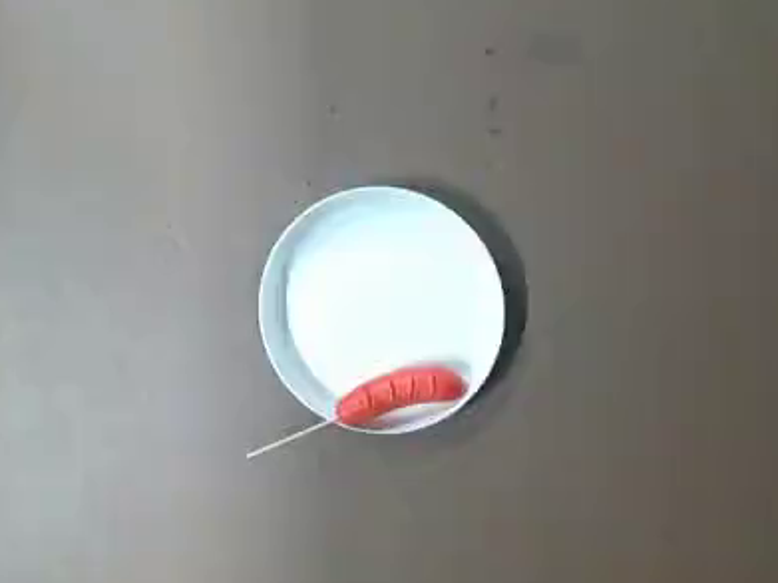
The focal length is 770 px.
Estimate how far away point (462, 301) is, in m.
0.58
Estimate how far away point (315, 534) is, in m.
0.63
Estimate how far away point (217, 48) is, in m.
0.57
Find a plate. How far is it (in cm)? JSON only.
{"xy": [381, 289], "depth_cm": 58.8}
